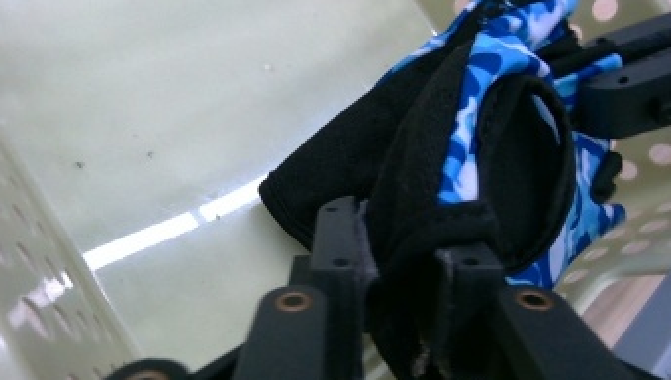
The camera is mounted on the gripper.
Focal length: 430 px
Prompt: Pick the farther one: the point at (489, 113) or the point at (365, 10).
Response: The point at (365, 10), by depth.

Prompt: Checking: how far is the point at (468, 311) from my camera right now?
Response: Close to 6.9cm.

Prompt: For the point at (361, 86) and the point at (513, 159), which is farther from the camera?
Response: The point at (361, 86), I'd say.

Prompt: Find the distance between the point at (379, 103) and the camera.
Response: That's 11.6cm.

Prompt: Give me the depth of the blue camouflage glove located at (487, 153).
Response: Approximately 9.4cm.

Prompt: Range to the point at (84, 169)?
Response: Close to 15.2cm.

